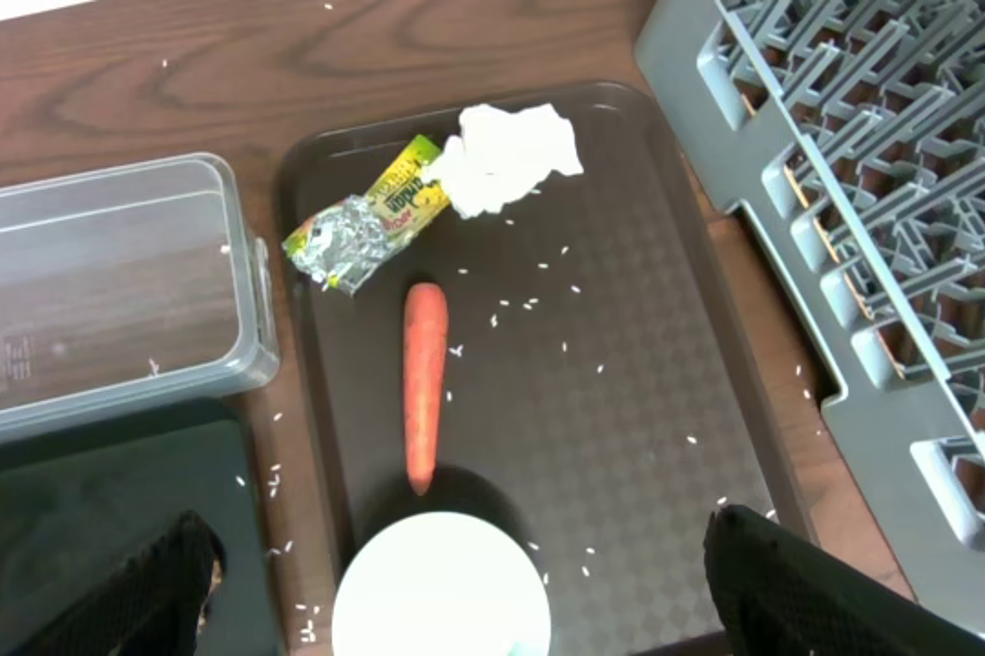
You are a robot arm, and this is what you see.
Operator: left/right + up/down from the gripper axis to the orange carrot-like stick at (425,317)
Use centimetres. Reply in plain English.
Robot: The sideways and vertical offset from the gripper's axis to the orange carrot-like stick at (425,317) is 2.3 centimetres to the left and 9.2 centimetres down.
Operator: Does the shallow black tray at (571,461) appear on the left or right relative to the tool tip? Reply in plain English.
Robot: Relative to the gripper, the shallow black tray at (571,461) is on the right.
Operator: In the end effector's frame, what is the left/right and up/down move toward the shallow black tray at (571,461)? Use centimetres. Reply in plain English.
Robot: The alignment correction needed for the shallow black tray at (571,461) in the gripper's frame is 7.4 centimetres to the right and 18.0 centimetres down.
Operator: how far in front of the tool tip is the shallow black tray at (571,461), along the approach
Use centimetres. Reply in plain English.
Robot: Measured along the approach axis, the fingertips are short of the shallow black tray at (571,461) by 24.3 centimetres.
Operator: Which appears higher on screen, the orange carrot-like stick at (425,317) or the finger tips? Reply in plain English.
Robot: The orange carrot-like stick at (425,317) is higher in the picture.
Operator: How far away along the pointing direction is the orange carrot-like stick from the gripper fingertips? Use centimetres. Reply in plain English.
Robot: In the pointing direction, the distance still to close between the jaws and the orange carrot-like stick is 28.1 centimetres.
